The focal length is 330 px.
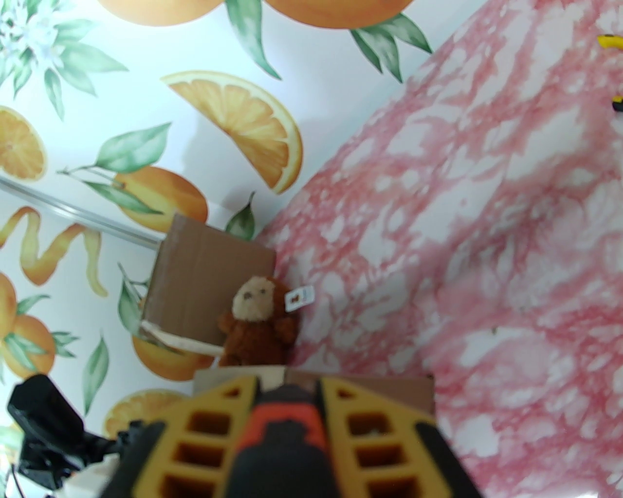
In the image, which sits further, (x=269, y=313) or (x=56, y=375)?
(x=56, y=375)

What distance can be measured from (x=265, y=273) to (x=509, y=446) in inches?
21.64

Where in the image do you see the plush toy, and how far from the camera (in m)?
(258, 327), 0.495 m

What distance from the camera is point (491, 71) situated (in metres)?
0.298

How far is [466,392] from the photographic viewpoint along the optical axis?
0.227m

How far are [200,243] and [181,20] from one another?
408 mm

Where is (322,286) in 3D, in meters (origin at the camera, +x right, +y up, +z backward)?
(0.046, -0.080, -0.493)

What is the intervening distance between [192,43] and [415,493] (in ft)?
1.871

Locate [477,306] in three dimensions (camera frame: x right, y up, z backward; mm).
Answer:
(169, -66, -252)

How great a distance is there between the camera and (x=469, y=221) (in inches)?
11.46

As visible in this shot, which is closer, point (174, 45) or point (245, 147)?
point (174, 45)

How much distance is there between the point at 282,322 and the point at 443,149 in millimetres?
347

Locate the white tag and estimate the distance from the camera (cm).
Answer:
[298,297], 51.9 cm

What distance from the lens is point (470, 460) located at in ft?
0.610

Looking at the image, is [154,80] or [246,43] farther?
[154,80]

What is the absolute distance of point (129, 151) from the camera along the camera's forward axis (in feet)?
2.124

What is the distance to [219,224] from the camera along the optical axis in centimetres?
86.2

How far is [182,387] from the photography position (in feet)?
2.604

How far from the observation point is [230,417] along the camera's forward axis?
0.068 m
